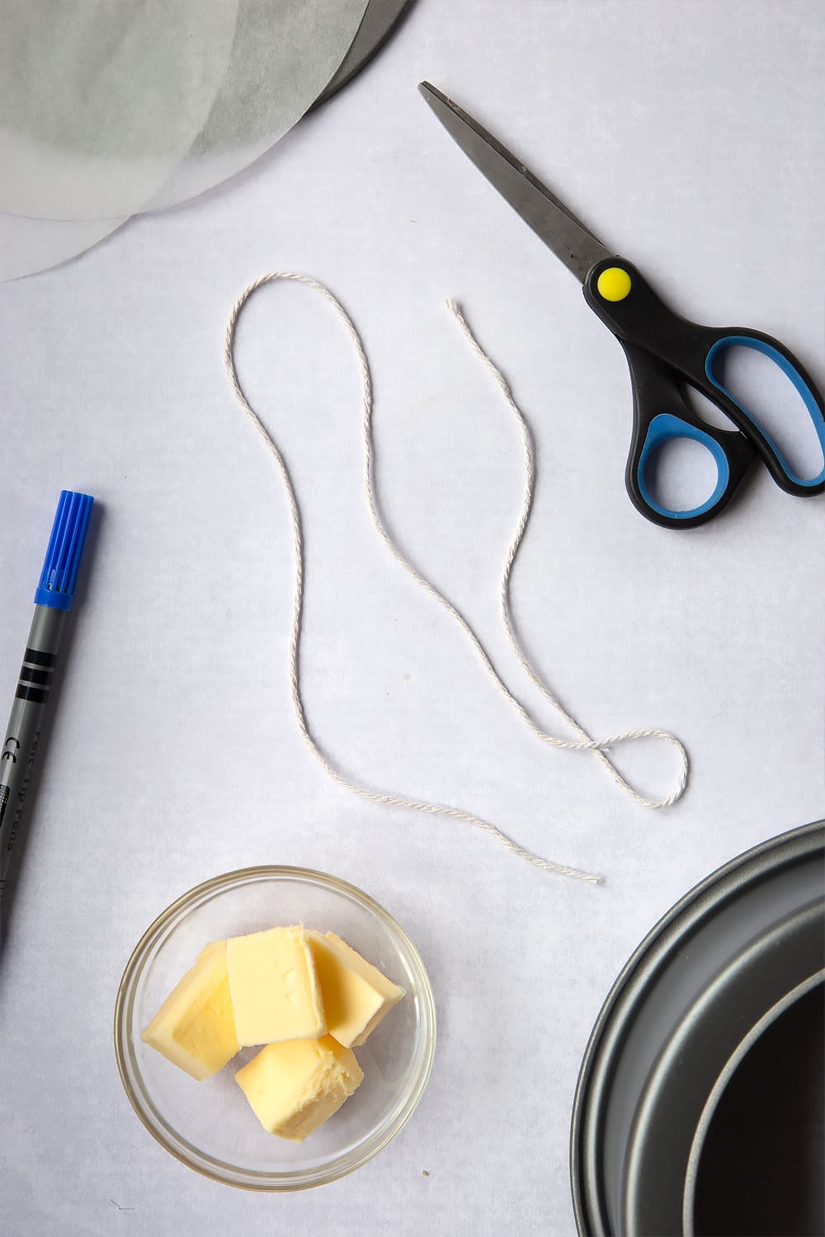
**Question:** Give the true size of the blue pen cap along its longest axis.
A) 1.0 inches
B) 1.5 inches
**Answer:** B) 1.5 inches

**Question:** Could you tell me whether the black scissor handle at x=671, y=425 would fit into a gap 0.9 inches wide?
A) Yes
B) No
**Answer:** B) No

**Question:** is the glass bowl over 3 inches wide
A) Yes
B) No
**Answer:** A) Yes

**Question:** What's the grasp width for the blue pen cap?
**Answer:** 0.4 inches

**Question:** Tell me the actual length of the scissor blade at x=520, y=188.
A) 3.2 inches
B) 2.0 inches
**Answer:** A) 3.2 inches

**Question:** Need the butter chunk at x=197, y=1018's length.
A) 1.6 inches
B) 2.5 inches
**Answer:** A) 1.6 inches

